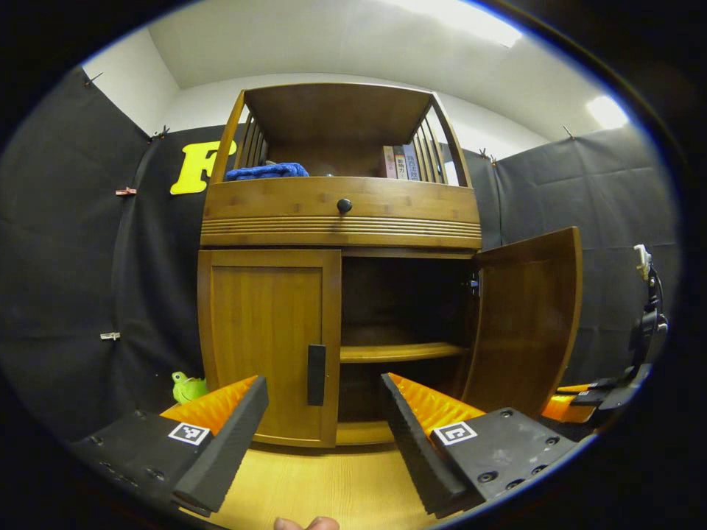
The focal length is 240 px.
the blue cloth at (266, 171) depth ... 455 mm
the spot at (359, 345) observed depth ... 453 mm
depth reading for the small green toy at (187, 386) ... 443 mm
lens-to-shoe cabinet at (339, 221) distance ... 415 mm
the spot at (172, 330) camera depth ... 722 mm
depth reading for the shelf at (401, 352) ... 405 mm
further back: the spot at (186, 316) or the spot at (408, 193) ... the spot at (186, 316)
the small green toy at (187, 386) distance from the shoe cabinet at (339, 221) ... 629 mm
